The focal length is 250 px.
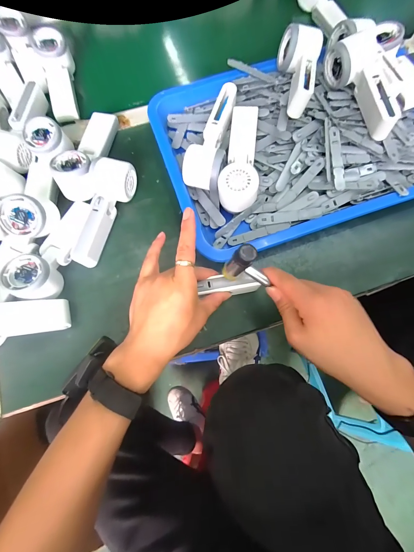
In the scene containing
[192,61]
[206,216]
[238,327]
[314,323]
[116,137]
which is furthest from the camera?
[192,61]

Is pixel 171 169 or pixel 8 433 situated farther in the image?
pixel 8 433

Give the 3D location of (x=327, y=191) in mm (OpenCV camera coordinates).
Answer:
(178, -125, 366)

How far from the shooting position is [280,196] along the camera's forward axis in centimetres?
38.4

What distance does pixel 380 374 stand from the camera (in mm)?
225

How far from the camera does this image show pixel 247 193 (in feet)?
1.130

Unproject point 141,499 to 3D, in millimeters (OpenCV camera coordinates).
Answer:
(-112, 382, 423)

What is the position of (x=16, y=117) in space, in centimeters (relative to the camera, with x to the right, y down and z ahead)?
(-30.6, -25.5, 39.7)

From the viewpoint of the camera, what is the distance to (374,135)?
1.187ft

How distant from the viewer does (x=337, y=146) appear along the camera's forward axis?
1.185 ft

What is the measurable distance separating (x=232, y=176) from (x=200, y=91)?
8.21 inches

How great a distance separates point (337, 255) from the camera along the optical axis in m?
0.373

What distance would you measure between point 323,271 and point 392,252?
0.117 meters

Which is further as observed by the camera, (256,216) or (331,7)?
(331,7)

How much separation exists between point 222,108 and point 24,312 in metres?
0.396

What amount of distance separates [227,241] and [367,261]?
213mm

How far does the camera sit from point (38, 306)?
0.326 metres

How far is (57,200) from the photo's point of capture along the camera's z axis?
383mm

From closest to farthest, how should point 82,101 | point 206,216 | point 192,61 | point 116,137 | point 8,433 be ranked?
point 206,216, point 116,137, point 82,101, point 8,433, point 192,61

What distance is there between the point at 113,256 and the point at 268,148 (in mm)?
297

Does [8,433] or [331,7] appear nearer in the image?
[331,7]

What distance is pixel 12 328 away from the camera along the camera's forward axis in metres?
0.308

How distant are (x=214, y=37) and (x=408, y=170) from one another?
193.5 cm
